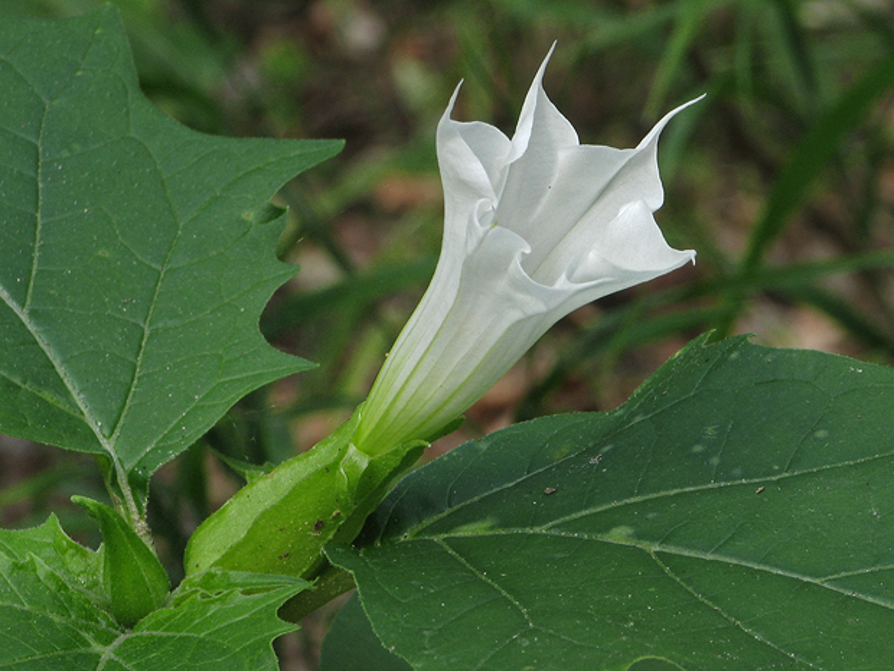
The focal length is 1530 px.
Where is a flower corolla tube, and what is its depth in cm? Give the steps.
Pixel: (515, 260)
Endpoints: (368, 453), (694, 101)
Size in pixels = √((694 − 368)² + (453 − 101)²) = 480 px
Physical size ≈ 5.8 cm
Depth = focal length × physical size ÷ size in pixels = 1530 × 5.8 ÷ 480 = 18.5 cm
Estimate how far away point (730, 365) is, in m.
0.195
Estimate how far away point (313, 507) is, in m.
0.182
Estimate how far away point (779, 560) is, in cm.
17.5
